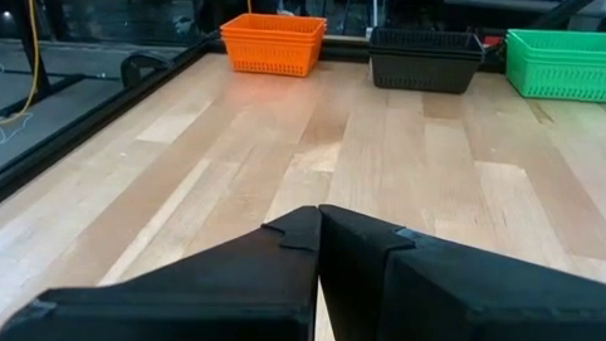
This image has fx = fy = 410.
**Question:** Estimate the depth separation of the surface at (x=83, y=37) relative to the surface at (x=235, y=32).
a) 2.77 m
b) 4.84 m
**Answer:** a) 2.77 m

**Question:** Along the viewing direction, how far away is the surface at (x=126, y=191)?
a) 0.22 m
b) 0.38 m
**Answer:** b) 0.38 m

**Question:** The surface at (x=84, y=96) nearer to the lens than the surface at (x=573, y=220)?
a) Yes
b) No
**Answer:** b) No

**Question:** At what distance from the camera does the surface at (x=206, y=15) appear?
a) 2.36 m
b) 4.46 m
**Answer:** a) 2.36 m

